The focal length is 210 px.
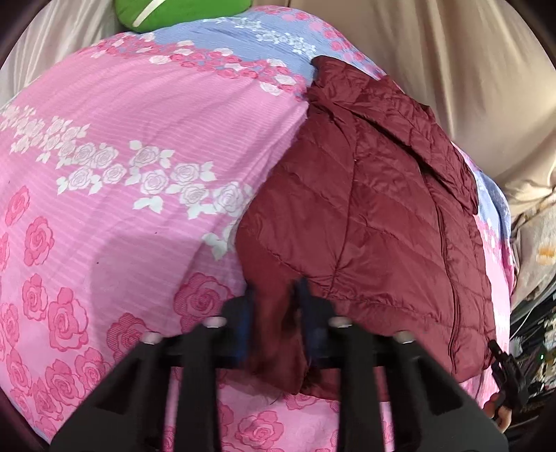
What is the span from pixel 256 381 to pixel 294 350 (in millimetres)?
32

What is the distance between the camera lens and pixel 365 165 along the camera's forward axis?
233mm

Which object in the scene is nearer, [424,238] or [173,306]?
[173,306]

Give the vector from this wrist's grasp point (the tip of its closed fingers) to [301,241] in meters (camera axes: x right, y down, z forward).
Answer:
(0.018, -0.025, 0.018)

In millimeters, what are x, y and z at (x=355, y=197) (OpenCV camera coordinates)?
(75, -28, 195)

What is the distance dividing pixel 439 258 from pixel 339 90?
308 millimetres

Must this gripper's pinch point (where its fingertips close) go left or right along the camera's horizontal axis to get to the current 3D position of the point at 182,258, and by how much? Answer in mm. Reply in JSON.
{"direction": "left", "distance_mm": 58}

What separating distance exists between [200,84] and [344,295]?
0.941 ft

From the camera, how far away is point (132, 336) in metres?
0.092

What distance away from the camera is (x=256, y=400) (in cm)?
10.0

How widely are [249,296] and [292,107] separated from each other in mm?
254

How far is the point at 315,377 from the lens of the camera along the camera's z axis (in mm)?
103

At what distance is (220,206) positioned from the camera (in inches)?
5.94

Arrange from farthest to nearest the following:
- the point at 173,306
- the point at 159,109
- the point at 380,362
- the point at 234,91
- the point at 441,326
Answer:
the point at 234,91 > the point at 159,109 > the point at 441,326 > the point at 173,306 > the point at 380,362

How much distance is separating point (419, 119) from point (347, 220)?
0.391 m

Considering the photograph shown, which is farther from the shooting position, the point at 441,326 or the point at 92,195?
the point at 441,326

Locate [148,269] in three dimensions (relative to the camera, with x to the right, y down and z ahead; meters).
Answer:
(-0.078, 0.026, 0.112)

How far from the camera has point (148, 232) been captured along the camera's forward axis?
122 millimetres

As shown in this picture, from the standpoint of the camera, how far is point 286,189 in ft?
0.544

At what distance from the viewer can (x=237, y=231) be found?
14.1cm

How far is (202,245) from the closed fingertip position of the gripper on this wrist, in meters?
0.053

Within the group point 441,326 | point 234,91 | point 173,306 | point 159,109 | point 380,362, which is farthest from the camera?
point 234,91

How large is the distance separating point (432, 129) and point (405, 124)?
0.447ft

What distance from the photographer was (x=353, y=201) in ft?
0.628

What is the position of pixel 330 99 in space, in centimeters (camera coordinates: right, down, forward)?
(8.6, -20.3, 29.4)

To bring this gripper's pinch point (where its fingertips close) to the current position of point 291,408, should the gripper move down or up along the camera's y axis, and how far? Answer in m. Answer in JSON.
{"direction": "down", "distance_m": 0.084}

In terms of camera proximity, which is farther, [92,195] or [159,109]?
[159,109]
